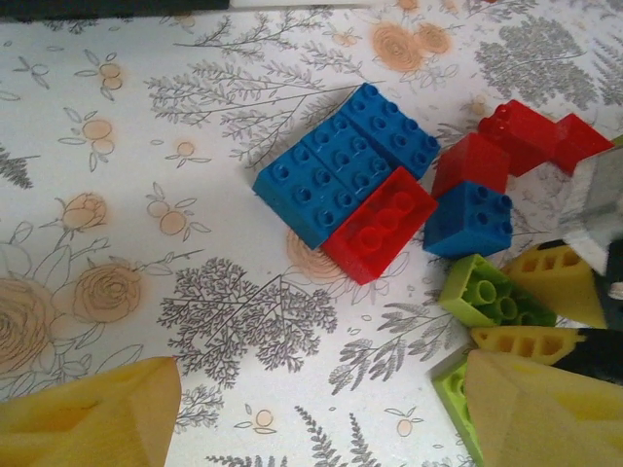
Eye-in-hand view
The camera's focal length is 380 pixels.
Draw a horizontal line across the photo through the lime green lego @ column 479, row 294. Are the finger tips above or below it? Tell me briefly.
In the photo, the finger tips are below the lime green lego @ column 479, row 294.
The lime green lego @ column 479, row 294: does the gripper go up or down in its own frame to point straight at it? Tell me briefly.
Move the gripper down.
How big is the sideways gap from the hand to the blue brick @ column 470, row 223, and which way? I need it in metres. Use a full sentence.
The left-right offset of the blue brick @ column 470, row 223 with respect to the end effector is 0.081m right.
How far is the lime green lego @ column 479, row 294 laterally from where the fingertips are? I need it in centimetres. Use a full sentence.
The side offset from the fingertips to the lime green lego @ column 479, row 294 works out to 8.9cm right.
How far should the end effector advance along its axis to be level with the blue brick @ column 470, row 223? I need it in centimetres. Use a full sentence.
The forward distance from the fingertips along the gripper's pointing direction to the blue brick @ column 470, row 223 is 11.5cm.
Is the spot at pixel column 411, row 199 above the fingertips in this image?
Yes.
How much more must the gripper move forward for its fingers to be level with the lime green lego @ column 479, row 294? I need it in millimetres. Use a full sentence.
Moving straight along its axis, the tool tip reaches the level of the lime green lego @ column 479, row 294 after 104mm.
